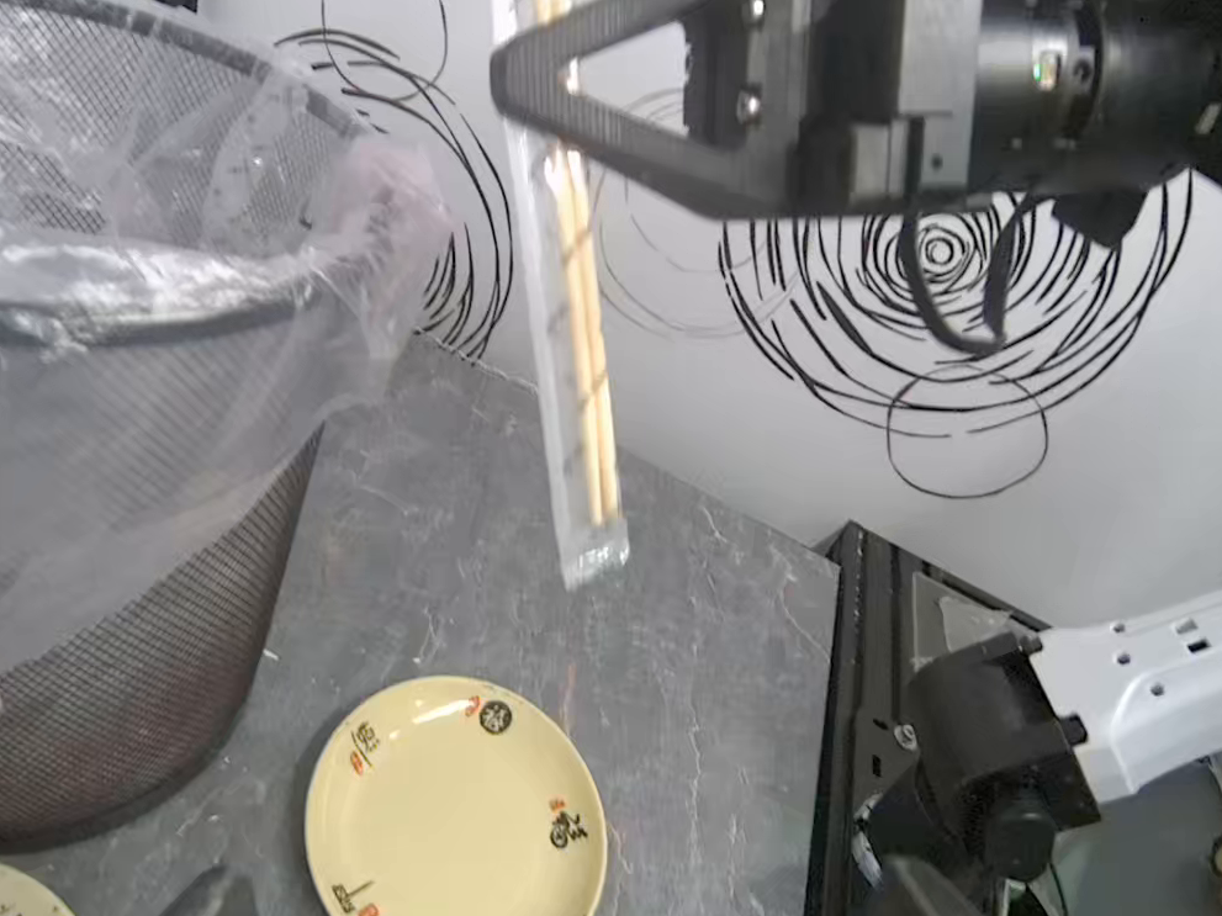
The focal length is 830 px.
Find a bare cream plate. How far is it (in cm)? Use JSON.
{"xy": [459, 834], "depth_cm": 41.6}
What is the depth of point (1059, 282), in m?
0.608
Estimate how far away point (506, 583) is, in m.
0.559
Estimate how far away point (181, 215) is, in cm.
38.6
